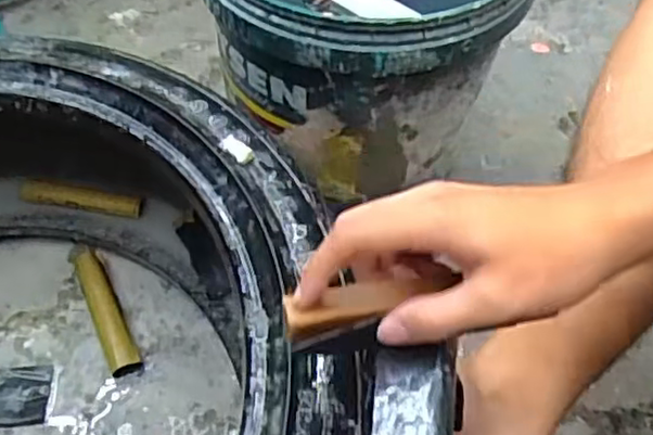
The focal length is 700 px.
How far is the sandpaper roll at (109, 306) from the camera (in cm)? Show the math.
Opposite edges: (82, 247), (129, 374)
Actual span ≈ 13.9 cm
Span in pixels = √((129 - 82)² + (374 - 247)²) = 135 px
Distance = focal length × actual span / span in pixels = 700 × 13.9 / 135 = 72.1 cm
